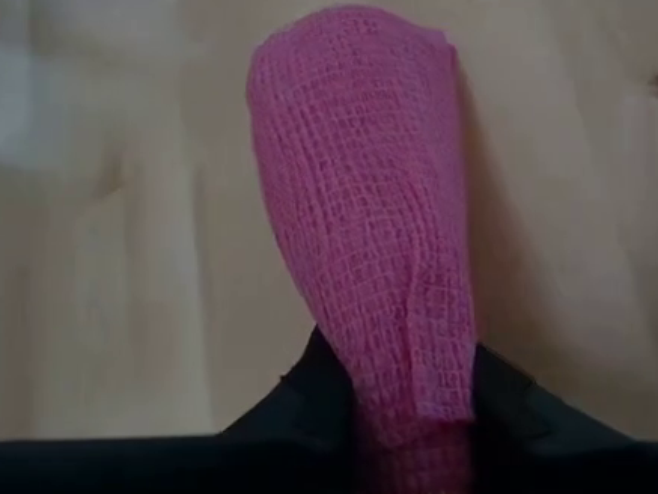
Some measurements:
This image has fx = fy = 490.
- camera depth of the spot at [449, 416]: 2.9 in
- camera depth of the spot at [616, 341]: 3.9 in
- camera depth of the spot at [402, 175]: 3.5 in
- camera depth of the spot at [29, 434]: 9.2 in
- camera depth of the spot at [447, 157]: 3.8 in
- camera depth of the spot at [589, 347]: 4.0 in
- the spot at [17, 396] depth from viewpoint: 9.7 in
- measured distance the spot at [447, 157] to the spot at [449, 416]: 2.0 in
